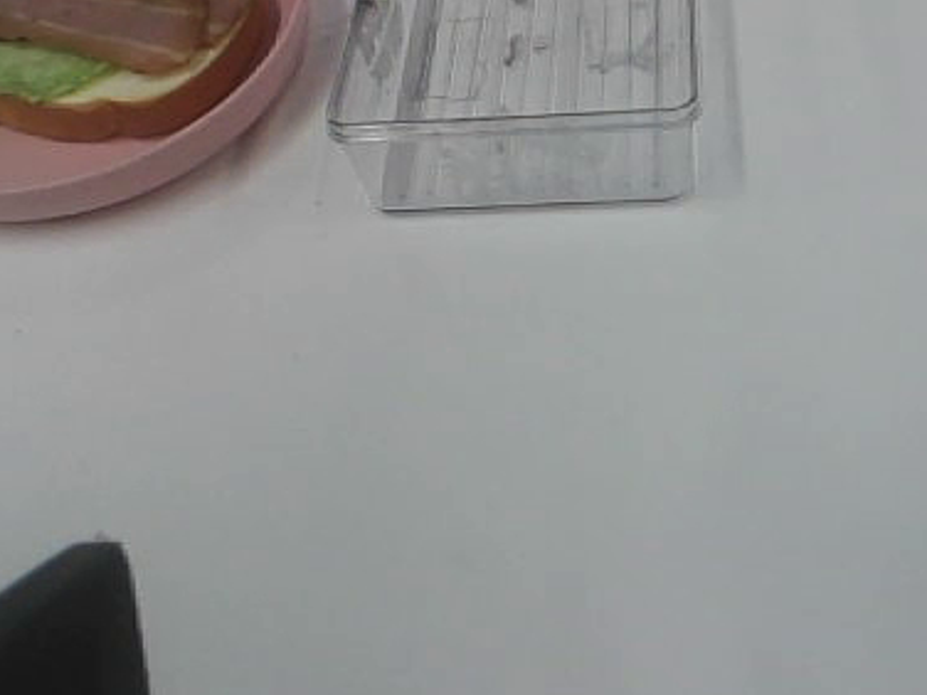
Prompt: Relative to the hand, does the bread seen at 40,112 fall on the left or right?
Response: left

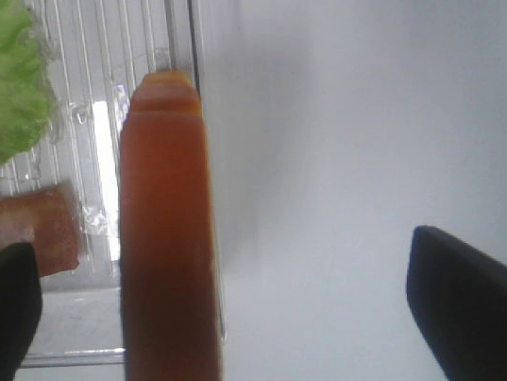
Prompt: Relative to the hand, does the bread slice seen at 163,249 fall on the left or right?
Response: left

